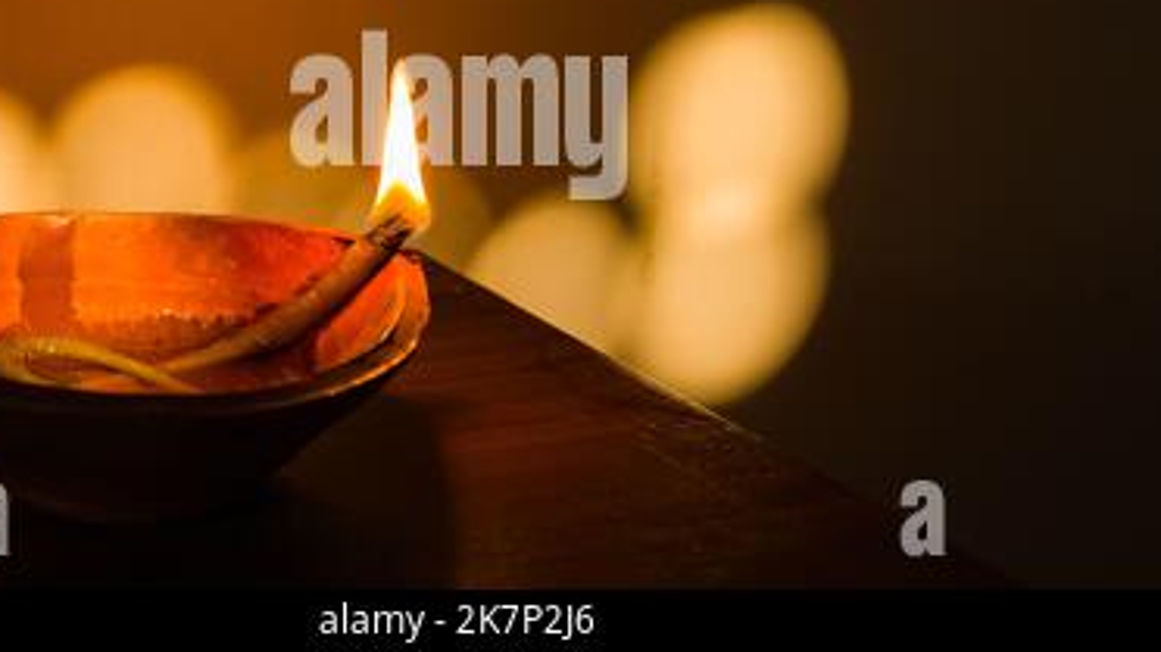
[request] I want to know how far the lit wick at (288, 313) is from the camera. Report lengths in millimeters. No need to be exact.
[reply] 279 millimetres
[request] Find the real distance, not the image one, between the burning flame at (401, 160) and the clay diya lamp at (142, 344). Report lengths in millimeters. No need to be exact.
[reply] 42 millimetres
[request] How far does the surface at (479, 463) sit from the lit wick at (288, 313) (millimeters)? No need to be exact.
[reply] 31 millimetres
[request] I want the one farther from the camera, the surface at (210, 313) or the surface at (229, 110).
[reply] the surface at (229, 110)
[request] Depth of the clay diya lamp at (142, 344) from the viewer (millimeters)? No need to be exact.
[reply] 291 millimetres
